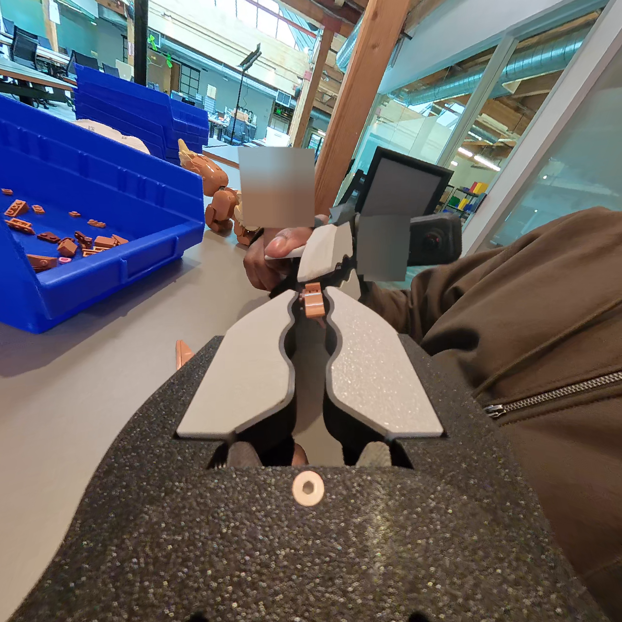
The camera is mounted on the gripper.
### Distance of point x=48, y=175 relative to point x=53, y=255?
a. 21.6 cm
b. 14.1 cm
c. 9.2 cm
b

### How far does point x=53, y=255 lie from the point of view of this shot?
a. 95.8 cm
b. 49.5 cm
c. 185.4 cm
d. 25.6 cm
d

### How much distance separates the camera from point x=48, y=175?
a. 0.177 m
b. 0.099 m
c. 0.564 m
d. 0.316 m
d

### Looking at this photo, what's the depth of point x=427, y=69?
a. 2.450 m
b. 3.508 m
b

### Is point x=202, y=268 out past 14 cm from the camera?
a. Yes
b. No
a

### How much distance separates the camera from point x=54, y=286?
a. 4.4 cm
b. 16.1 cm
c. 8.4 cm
b

